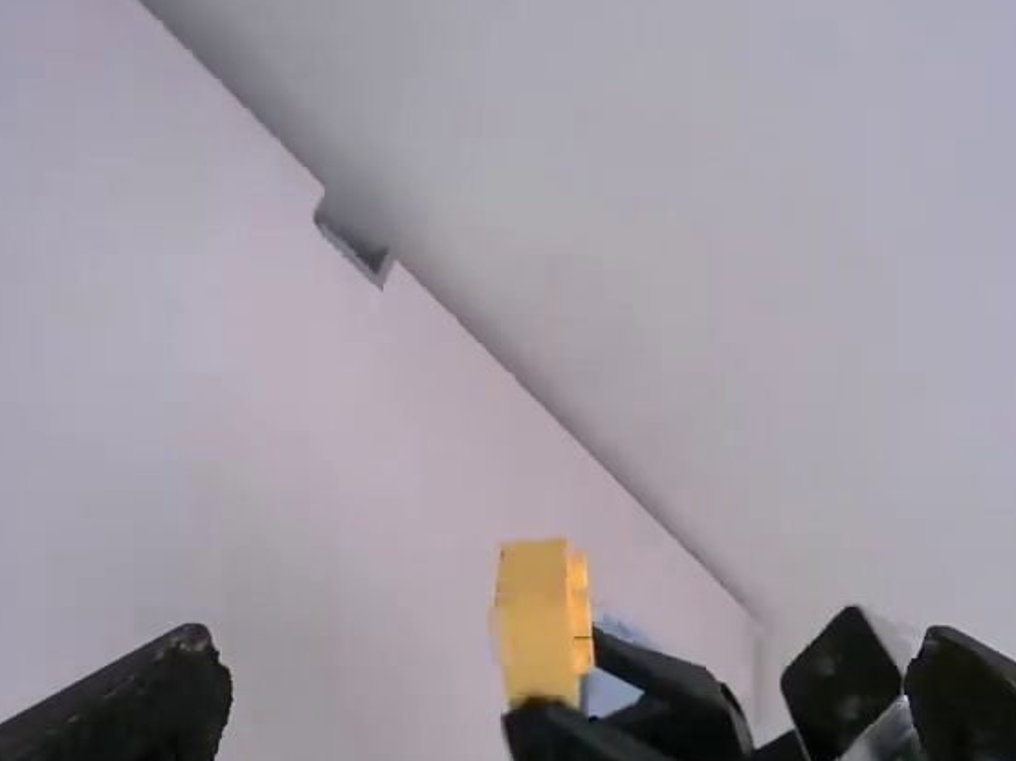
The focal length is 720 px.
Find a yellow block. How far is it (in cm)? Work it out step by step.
Location: (541, 620)
Opposite edges: (539, 542), (546, 696)
Span in pixels = sqrt((546 - 539)^2 + (696 - 542)^2) = 154 px
True span: about 4.1 cm
Distance from the camera = focal length * true span / span in pixels = 720 * 4.1 / 154 = 19.2 cm
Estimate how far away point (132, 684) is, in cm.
7.5
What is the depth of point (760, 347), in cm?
55.9
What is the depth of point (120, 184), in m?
0.346
